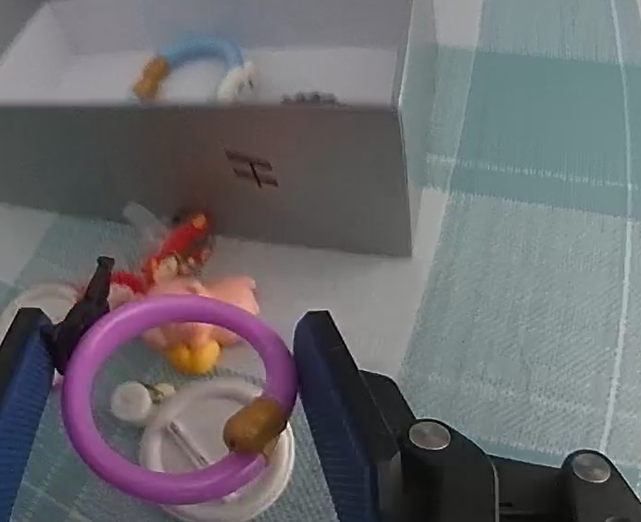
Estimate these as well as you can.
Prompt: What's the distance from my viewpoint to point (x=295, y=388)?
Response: 4.5 in

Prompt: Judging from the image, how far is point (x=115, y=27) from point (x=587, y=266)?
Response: 8.7 in

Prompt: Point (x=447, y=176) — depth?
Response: 7.4 in

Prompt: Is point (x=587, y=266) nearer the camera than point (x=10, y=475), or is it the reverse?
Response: Point (x=10, y=475)

